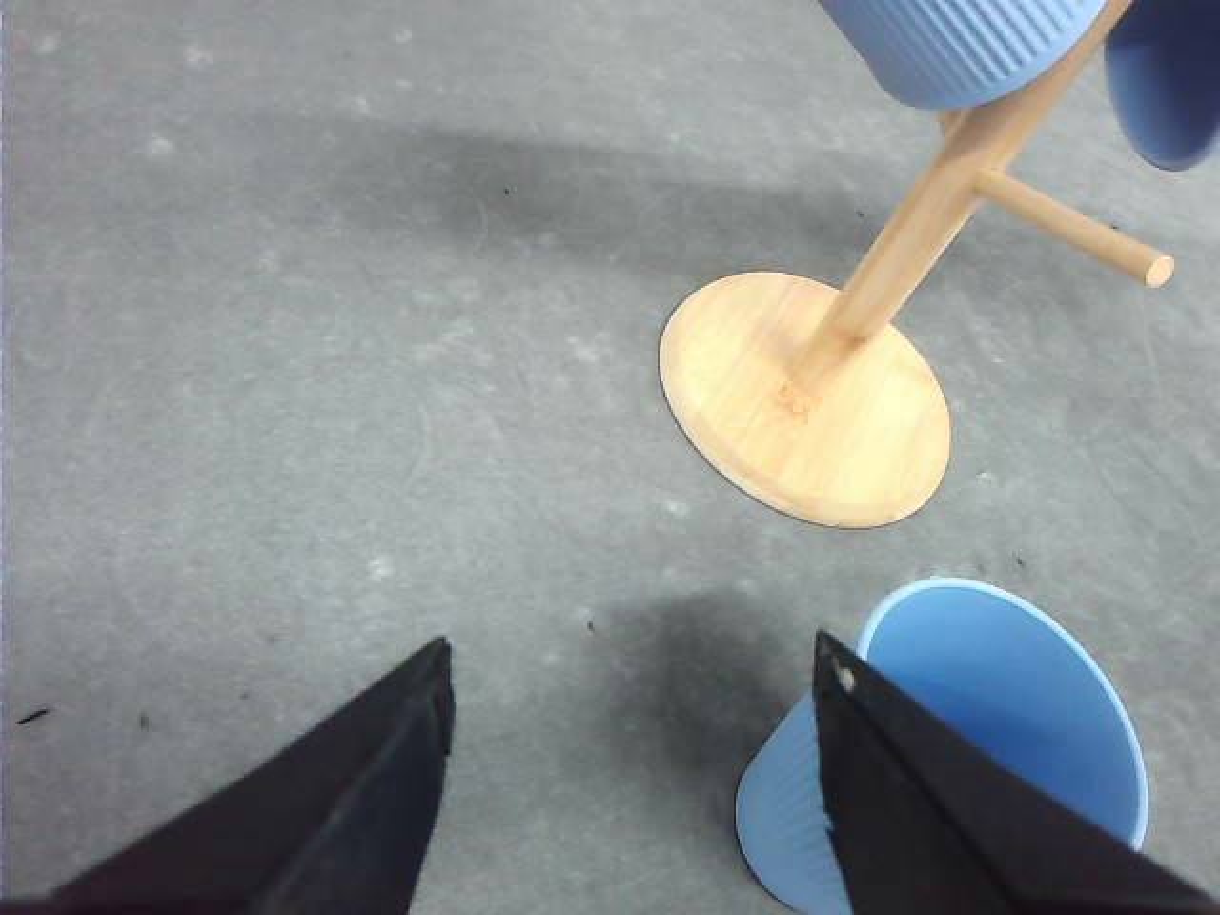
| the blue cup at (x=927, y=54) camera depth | 0.259 m |
